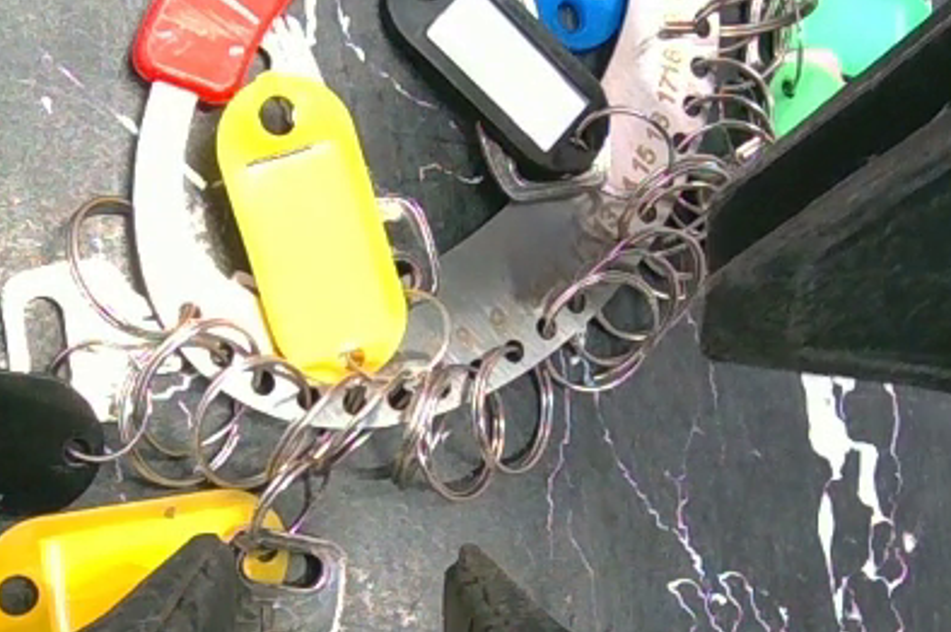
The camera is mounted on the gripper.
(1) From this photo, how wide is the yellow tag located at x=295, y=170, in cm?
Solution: 2.2 cm
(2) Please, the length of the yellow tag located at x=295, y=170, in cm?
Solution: 4.6 cm
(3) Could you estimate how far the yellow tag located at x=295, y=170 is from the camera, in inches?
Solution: 6.3 in
